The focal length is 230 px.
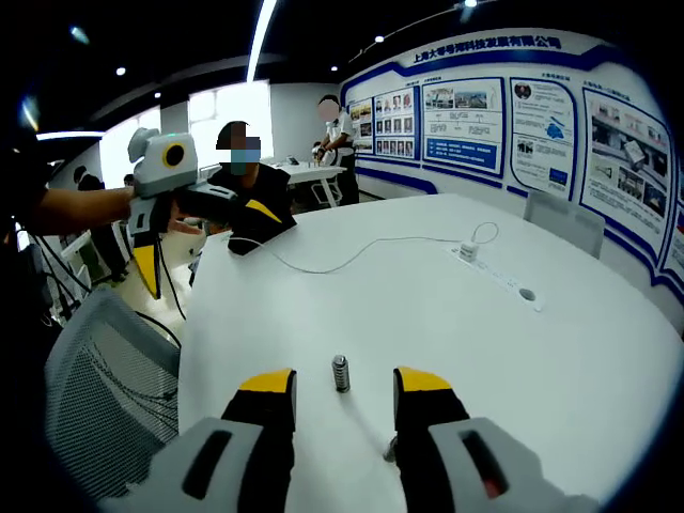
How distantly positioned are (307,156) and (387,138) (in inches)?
71.09

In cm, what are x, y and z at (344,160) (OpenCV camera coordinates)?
(-1.6, -120.4, 242.6)

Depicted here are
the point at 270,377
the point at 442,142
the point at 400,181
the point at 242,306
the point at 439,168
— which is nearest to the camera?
the point at 270,377

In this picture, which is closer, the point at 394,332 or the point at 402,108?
the point at 394,332

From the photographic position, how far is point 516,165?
149.2cm

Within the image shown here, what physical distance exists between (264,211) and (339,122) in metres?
2.54

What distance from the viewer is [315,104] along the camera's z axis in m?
3.75

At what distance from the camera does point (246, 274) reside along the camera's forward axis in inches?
17.85

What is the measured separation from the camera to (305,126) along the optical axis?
3878 mm

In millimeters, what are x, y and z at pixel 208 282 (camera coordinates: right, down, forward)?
(-300, 39, 428)

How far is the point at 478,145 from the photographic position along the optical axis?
180.8cm

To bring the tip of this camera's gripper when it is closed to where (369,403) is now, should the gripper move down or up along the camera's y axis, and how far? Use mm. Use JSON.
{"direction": "down", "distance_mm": 88}

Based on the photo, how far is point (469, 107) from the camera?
65.73 inches

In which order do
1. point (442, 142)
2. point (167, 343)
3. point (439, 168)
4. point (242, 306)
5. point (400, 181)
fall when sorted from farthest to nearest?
point (400, 181) → point (439, 168) → point (442, 142) → point (242, 306) → point (167, 343)

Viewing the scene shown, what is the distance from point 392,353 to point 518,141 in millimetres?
2232

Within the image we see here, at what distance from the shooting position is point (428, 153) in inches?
98.28

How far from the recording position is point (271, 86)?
3.22 m

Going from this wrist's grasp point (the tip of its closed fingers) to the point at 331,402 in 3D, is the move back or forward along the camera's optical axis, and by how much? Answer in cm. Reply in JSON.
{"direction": "forward", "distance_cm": 8.7}

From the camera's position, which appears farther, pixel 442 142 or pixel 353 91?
pixel 353 91

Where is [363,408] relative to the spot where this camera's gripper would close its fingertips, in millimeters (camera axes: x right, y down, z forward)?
(15, 91, 79)

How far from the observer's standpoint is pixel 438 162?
7.898 feet

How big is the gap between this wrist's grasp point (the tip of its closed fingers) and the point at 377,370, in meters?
0.14

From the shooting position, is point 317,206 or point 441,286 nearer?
point 441,286

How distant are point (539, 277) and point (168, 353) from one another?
0.74 metres

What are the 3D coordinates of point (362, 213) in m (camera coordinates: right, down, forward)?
(0.058, -0.179, 0.769)

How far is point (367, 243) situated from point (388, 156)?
10.588ft

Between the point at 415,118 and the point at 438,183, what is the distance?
37.85 inches
